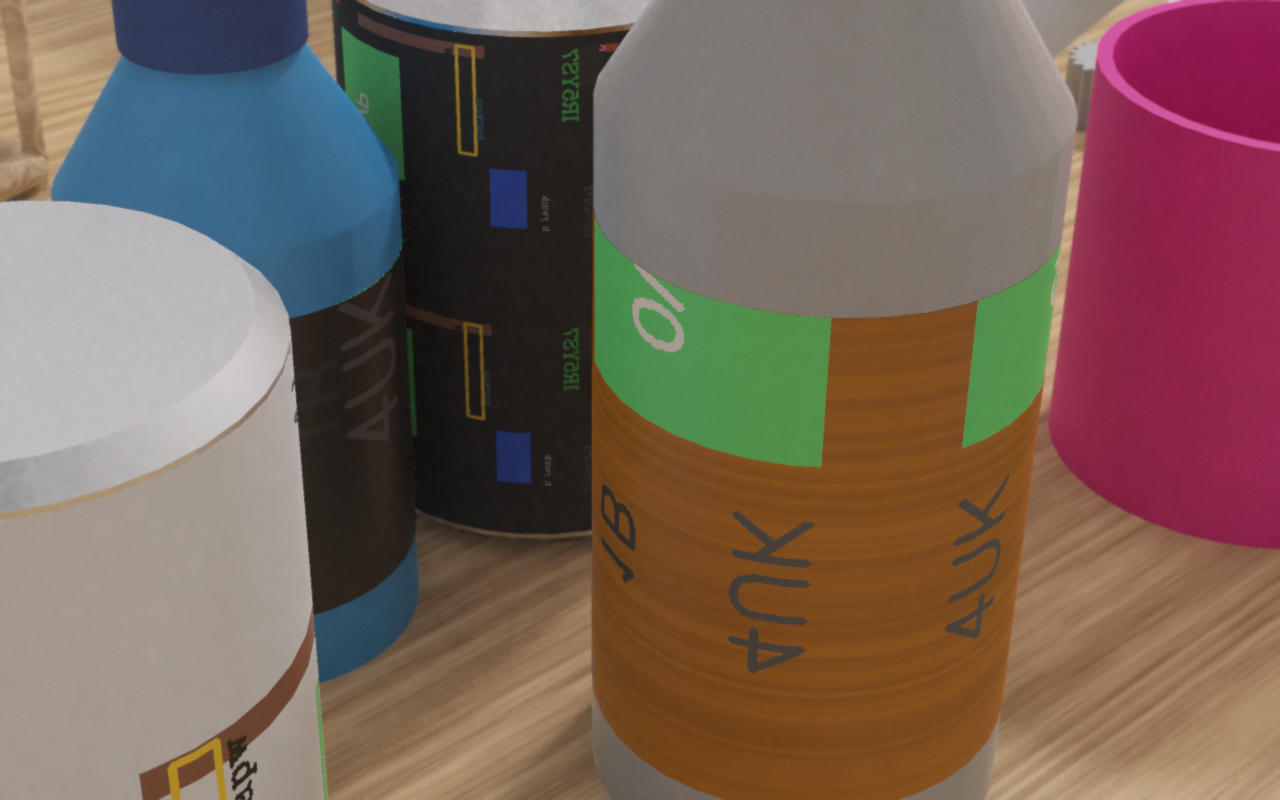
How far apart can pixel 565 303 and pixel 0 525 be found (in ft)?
0.527

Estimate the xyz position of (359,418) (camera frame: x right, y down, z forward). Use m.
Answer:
(-0.046, 0.003, 0.359)

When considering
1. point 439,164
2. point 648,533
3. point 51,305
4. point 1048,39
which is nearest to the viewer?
point 51,305

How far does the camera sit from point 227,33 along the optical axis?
1.075 ft

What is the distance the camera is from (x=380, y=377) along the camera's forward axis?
0.361 metres

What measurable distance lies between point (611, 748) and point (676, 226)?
0.101 meters

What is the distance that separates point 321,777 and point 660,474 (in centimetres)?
6.4

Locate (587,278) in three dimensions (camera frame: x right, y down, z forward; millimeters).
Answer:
(-9, -21, 383)

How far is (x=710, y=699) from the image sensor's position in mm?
325

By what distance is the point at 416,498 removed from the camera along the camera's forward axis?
1.364 ft

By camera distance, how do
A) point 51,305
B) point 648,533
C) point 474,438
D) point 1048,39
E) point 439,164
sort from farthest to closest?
point 1048,39, point 474,438, point 439,164, point 648,533, point 51,305

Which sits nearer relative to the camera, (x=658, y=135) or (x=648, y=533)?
(x=658, y=135)

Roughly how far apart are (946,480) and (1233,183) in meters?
0.112

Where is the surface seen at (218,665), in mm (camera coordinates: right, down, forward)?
(-51, 32, 264)

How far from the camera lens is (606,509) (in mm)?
328

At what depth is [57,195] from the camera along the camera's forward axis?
346 mm

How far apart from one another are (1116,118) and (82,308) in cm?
21.0

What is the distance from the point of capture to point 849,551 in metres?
0.306

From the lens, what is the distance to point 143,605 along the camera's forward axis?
0.252 metres

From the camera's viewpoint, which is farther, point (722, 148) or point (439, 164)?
point (439, 164)

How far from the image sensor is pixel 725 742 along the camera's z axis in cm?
32.7

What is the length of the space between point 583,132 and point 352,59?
0.146 ft
